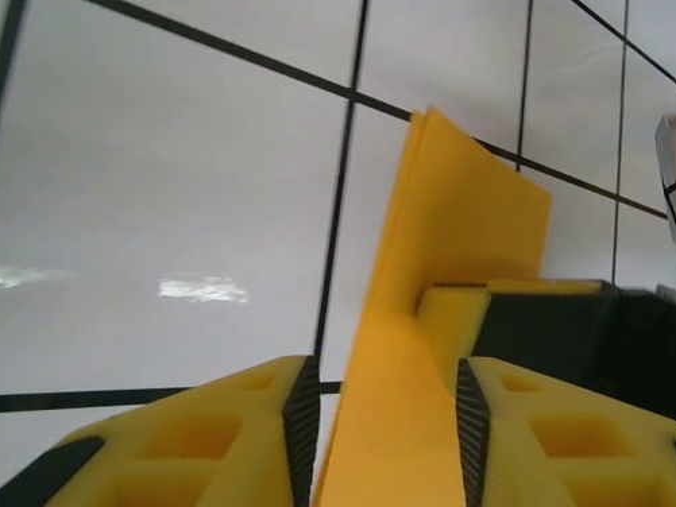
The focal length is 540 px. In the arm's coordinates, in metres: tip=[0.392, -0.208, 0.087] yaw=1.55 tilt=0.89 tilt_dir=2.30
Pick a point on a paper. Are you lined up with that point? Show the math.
Paper: pixel (471, 217)
Going straight down, the gripper lands at: (204, 325)
Offset right in the picture ≈ 0.115 m
Offset up in the picture ≈ 0.033 m
Picture right, in the arm's axes = (cos(yaw), sin(yaw)) = (cos(1.55), sin(1.55)) = (0.021, 1.000)
Picture up, in the arm's axes = (-sin(yaw), cos(yaw)) = (-1.000, 0.021)
Move = offset right * picture right + offset up * picture up = 0.115 * (0.021, 1.000) + 0.033 * (-1.000, 0.021) = (-0.031, 0.116) m
Target = tip + move = (0.392, -0.208) + (-0.031, 0.116) = (0.361, -0.092) m
Length of the move = sqrt((-0.031)^2 + 0.116^2) = 0.120 m
Lined up (within 0.02 m)? 0.120 >= 0.02, so no
